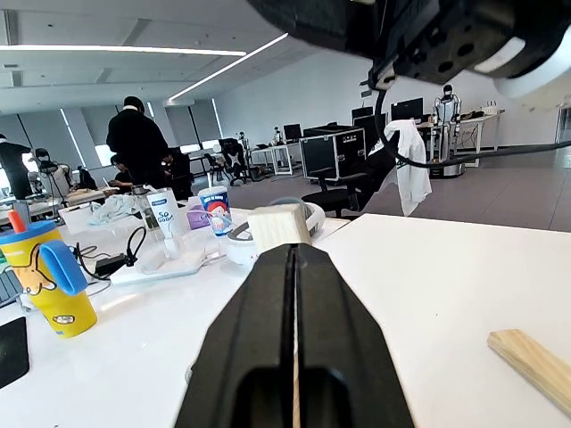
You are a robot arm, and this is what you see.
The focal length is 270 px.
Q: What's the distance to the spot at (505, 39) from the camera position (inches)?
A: Around 5.2 inches
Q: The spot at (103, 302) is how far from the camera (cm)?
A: Around 60.8 centimetres
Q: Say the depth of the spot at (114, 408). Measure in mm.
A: Around 331 millimetres
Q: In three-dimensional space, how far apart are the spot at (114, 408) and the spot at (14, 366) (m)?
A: Around 0.275 metres
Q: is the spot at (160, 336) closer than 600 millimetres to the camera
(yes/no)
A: Yes
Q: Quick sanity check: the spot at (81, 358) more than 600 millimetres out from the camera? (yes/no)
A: No
